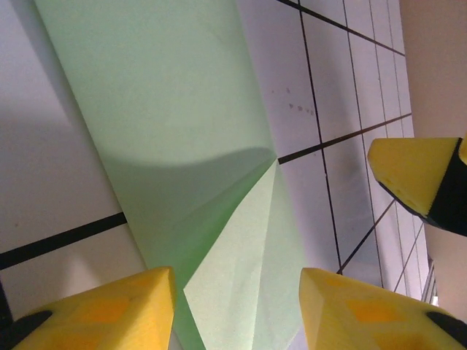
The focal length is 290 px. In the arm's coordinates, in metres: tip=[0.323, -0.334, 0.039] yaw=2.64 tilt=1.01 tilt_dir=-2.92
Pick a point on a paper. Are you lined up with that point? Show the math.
Paper: pixel (159, 72)
Going straight down, the gripper lands at: (179, 270)
Offset right in the image ≈ -0.015 m
Offset up in the image ≈ 0.076 m
Image right, in the arm's axes = (cos(yaw), sin(yaw)) = (cos(2.64), sin(2.64)) = (-0.877, 0.481)
Image up, in the arm's axes = (-sin(yaw), cos(yaw)) = (-0.481, -0.877)
Move = offset right × image right + offset up × image up = -0.015 × (-0.877, 0.481) + 0.076 × (-0.481, -0.877) = (-0.023, -0.074) m
Goal = tip + move = (0.323, -0.334) + (-0.023, -0.074) = (0.300, -0.408) m
Distance to move = √((-0.023)² + (-0.074)²) = 0.077 m
Lined up (within 0.02 m)? 0.077 ≥ 0.02, so no
